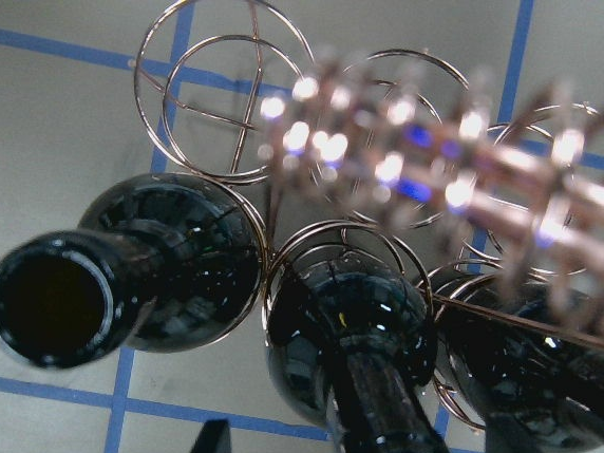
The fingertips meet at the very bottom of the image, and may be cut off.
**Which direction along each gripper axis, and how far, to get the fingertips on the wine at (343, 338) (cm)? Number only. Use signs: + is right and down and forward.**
-0.3, -2.7, 1.7

